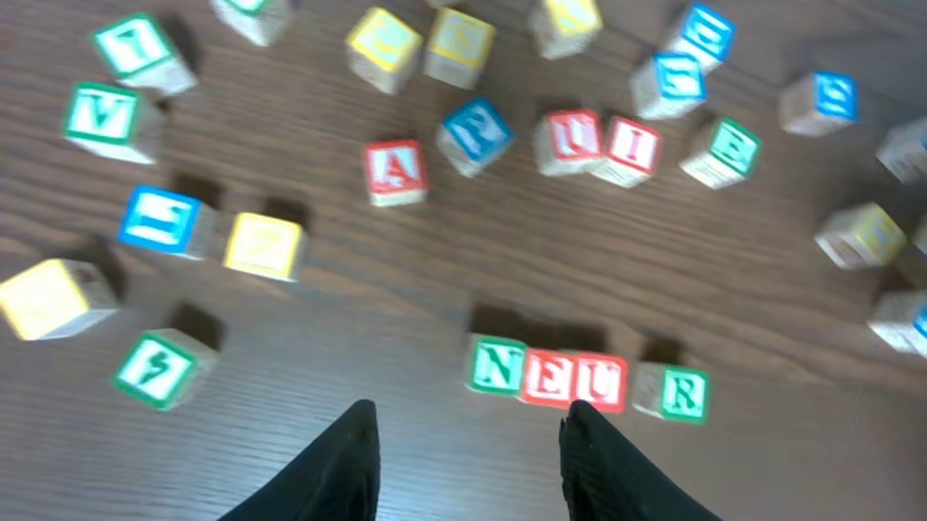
### Suppose the robot picks up the yellow-faced cube located at [265, 243], then the pale wooden cube located at [113, 122]. Which way does its hand move between the picks, right or left?
1) right 2) left
2

### If image x increased to the left instead, would the x of the yellow-faced cube located at [265, 243] minus the x of the pale wooden cube located at [113, 122] be negative or positive?
1) negative 2) positive
1

